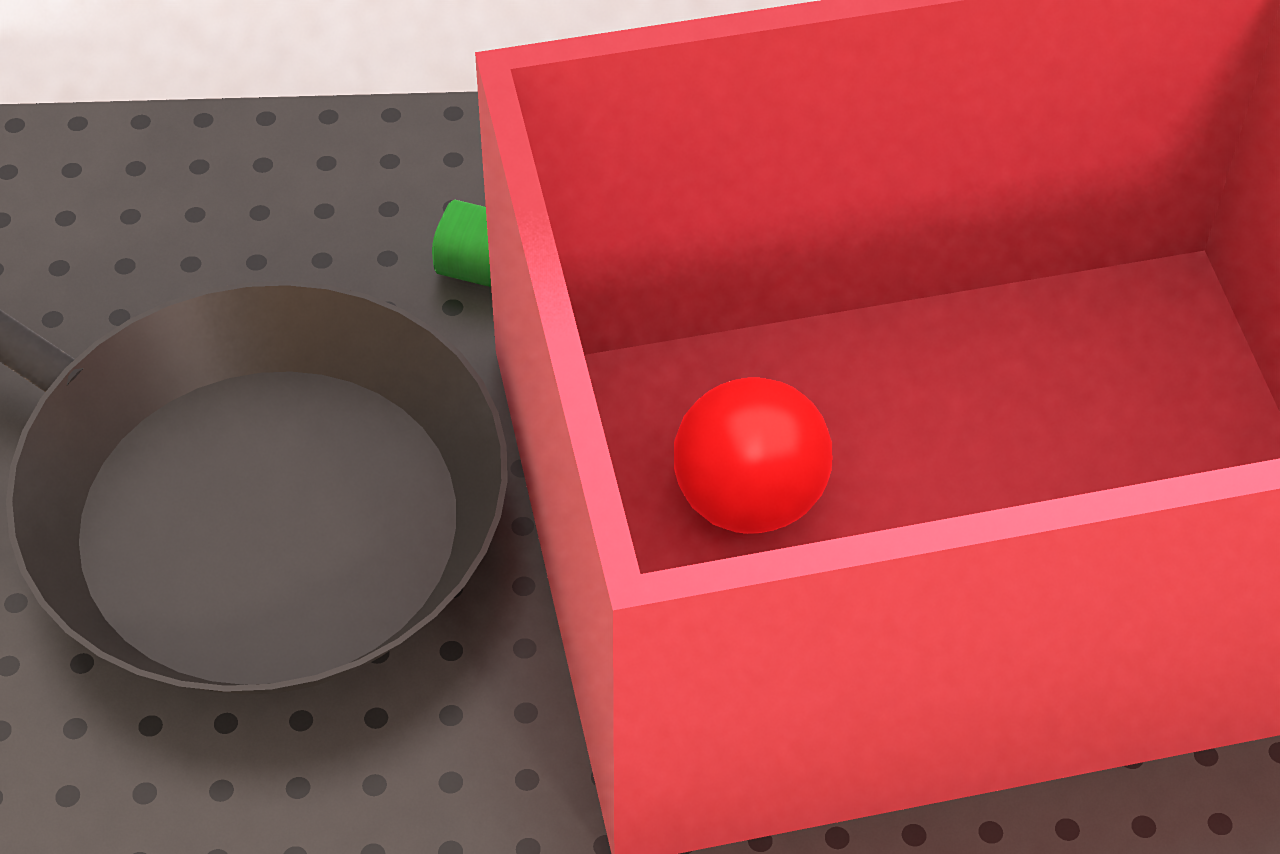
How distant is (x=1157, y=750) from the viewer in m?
1.107

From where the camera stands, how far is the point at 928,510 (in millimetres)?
1193

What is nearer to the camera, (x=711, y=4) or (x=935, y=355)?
(x=935, y=355)

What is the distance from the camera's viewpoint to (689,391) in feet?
4.053

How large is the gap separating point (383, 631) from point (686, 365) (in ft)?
0.718

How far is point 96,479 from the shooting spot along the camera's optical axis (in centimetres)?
119.9

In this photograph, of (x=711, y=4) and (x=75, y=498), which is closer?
(x=75, y=498)

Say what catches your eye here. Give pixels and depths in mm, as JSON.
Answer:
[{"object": "pan", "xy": [252, 484], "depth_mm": 1198}]

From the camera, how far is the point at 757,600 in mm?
921

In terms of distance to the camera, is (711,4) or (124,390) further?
(711,4)

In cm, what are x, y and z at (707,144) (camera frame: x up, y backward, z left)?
(13.4, -113.8, -3.2)

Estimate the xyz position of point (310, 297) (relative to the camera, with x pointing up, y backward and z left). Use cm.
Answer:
(6.6, -122.2, 16.8)

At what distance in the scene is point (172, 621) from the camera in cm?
115.1

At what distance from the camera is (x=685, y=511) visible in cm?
119.2

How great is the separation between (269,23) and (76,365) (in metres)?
0.391

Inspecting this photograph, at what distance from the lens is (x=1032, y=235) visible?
125.0 centimetres

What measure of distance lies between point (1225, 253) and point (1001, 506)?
19.7 cm

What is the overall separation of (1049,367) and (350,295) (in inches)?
14.30
